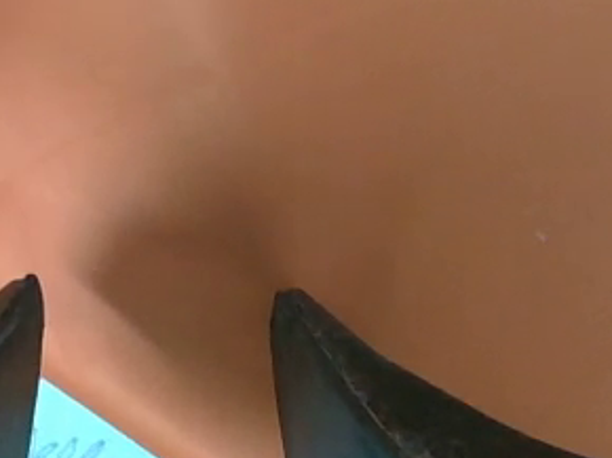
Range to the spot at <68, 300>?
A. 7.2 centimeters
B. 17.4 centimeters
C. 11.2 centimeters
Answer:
B.
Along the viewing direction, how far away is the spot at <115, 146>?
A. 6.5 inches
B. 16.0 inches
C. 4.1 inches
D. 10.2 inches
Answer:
A.
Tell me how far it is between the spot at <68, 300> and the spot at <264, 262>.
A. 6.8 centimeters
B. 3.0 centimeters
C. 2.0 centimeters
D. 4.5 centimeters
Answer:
D.
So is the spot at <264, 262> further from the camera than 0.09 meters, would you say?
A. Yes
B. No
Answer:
A.
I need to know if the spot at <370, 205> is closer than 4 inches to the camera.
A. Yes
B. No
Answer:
B.
